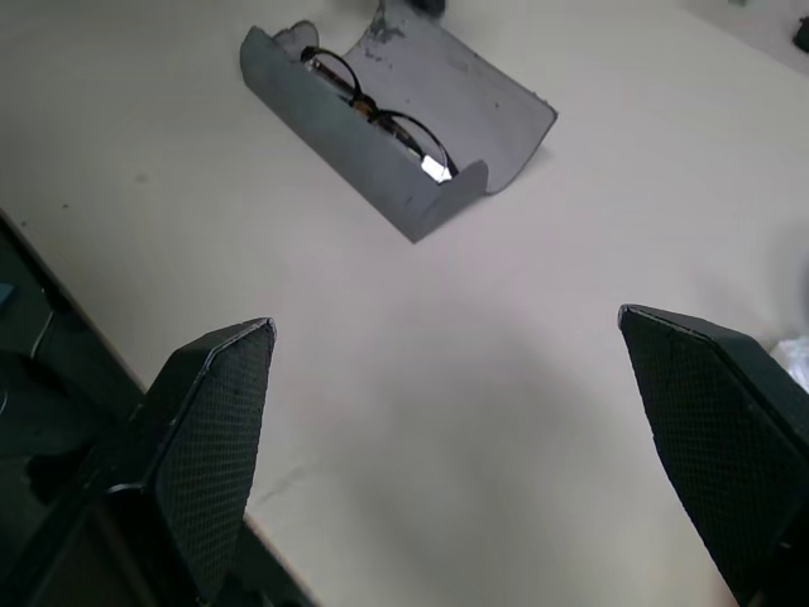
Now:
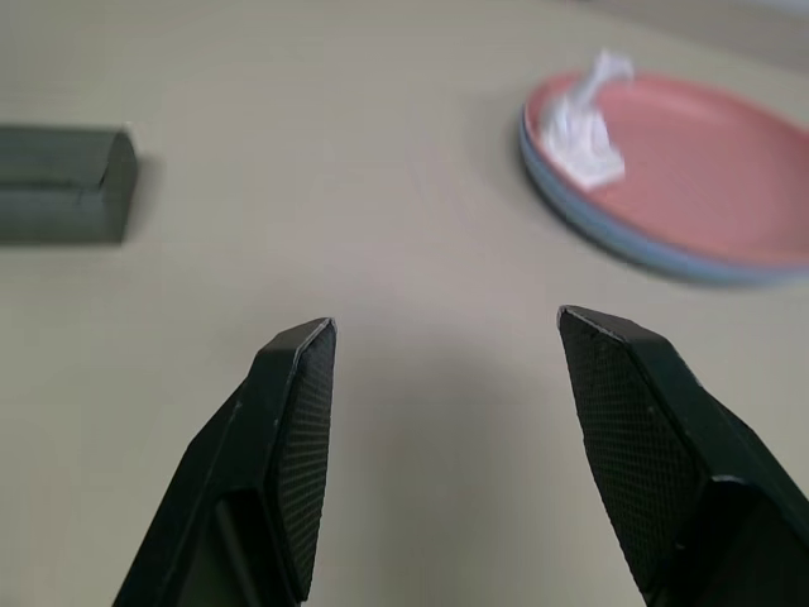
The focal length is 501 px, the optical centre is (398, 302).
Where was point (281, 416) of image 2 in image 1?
on the gripper
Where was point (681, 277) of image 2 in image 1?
out of view
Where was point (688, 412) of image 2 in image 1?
on the gripper
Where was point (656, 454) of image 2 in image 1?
on the gripper
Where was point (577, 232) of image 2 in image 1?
out of view
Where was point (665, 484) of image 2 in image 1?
on the gripper
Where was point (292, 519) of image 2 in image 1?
on the gripper
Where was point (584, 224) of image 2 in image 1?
out of view
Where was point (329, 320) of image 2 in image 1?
on the gripper
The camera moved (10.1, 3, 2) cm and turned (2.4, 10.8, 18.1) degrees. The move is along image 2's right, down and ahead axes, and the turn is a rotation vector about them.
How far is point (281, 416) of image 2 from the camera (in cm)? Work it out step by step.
Match in image 1: it moves with the camera, so can't triangulate
Depth ≈ 6.5 cm
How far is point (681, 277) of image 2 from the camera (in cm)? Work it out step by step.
Match in image 1: out of view, so can't triangulate
Depth ≈ 26.3 cm
